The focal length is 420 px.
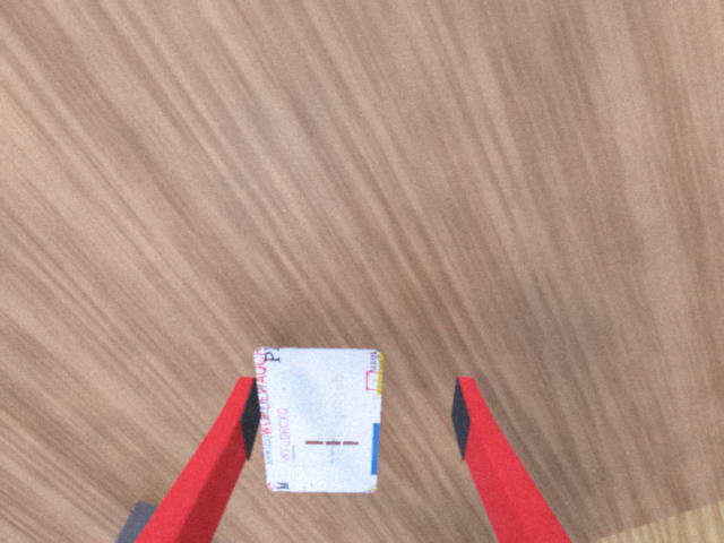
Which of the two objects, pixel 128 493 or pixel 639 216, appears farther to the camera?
pixel 128 493

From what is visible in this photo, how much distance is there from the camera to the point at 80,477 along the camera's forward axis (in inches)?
8.12

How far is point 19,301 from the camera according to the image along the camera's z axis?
0.539ft

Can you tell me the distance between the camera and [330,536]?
22.6cm

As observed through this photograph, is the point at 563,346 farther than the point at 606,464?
No

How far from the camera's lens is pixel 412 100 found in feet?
0.438

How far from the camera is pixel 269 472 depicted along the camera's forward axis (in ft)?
0.668

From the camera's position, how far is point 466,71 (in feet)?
0.427

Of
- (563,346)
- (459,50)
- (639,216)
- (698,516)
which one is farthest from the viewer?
(698,516)

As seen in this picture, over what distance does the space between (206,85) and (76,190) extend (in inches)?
2.39

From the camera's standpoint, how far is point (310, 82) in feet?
0.431

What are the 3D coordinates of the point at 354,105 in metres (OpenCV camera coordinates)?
(-0.002, -0.053, 0.134)

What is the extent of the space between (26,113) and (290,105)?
0.085 m

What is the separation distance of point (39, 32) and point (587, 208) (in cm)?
18.6

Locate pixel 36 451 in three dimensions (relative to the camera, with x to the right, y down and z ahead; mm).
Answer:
(-155, 86, 199)

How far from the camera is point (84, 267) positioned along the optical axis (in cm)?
15.8

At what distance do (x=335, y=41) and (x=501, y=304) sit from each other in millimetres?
111

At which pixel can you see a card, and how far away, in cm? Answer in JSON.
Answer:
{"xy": [320, 417], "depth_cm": 18.9}
